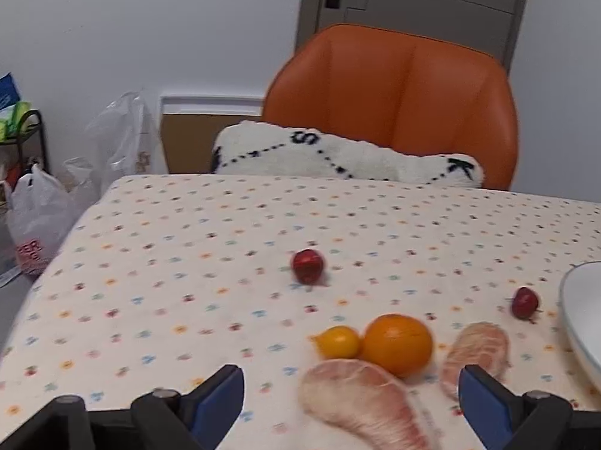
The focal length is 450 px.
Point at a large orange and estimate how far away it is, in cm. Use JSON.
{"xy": [396, 343], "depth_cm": 25.6}
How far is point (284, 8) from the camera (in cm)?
140.6
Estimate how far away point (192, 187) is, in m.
0.445
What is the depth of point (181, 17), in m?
1.338
